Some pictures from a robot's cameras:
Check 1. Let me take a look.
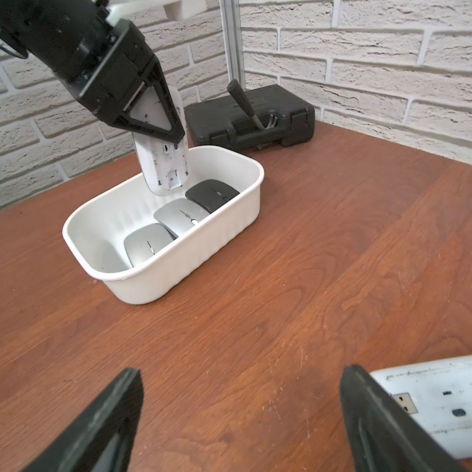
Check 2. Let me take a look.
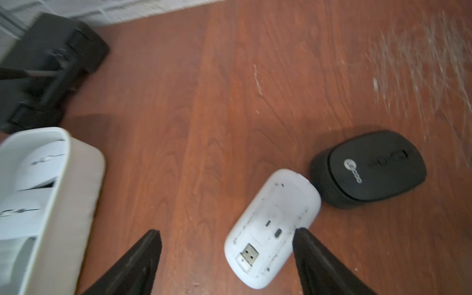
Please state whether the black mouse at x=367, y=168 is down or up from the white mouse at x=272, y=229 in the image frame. Up.
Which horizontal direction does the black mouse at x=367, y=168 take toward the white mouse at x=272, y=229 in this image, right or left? Left.
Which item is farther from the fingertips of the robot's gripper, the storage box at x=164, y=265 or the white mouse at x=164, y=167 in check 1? The white mouse.
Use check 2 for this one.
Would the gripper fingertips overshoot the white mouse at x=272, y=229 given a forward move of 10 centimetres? Yes.
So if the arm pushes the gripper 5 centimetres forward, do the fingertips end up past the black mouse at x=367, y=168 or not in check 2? No.
